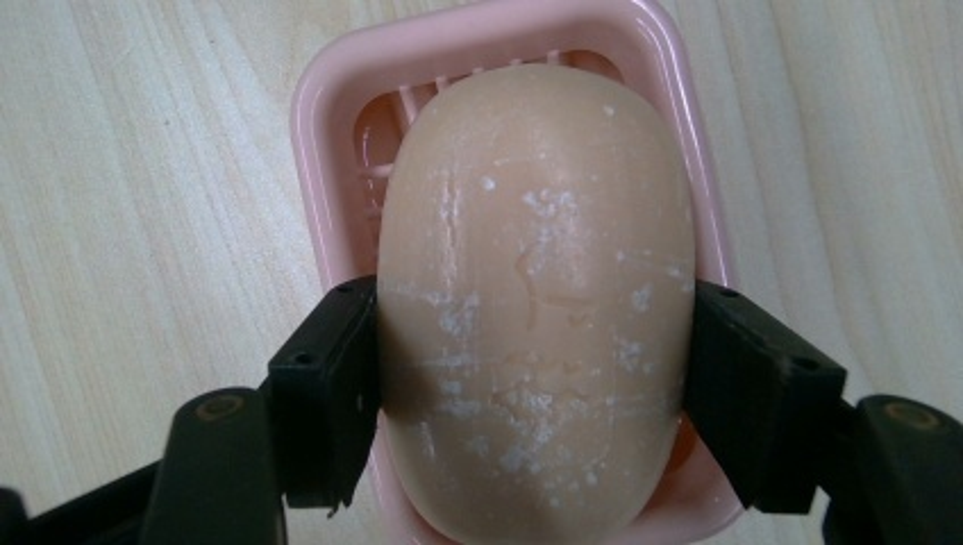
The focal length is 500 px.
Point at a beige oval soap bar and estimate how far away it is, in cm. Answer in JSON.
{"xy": [537, 266], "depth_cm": 7.0}
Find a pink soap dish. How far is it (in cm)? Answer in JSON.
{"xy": [389, 64], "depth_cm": 10.4}
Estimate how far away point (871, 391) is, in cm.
13.7
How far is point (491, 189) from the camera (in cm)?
7.1
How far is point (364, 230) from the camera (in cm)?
10.8
